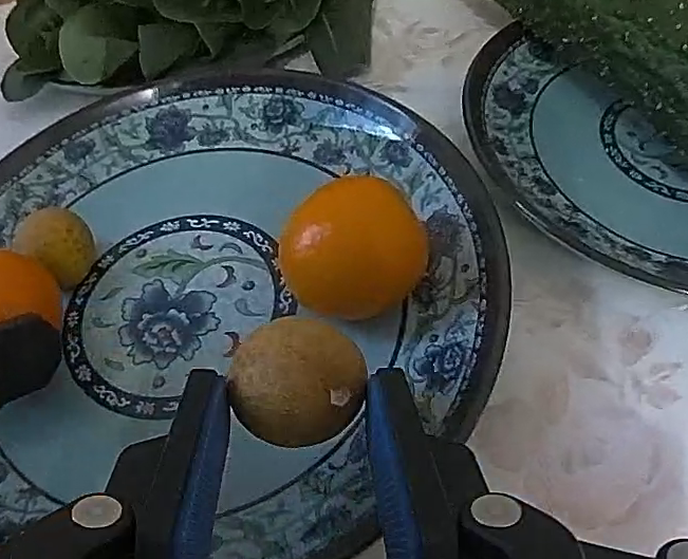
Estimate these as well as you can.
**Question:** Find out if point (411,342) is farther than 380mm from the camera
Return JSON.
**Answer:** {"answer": false}

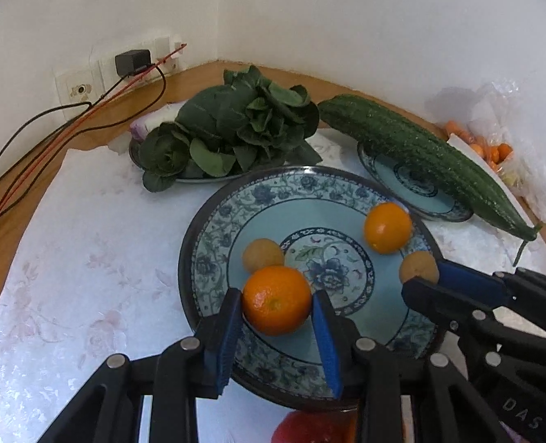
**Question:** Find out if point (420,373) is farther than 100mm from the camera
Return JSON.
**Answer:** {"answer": false}

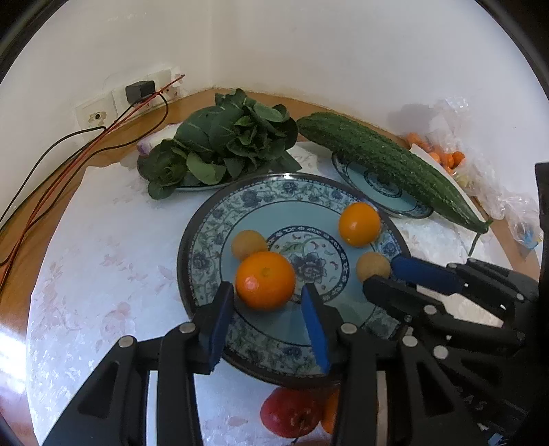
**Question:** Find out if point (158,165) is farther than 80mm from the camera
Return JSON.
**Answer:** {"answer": true}

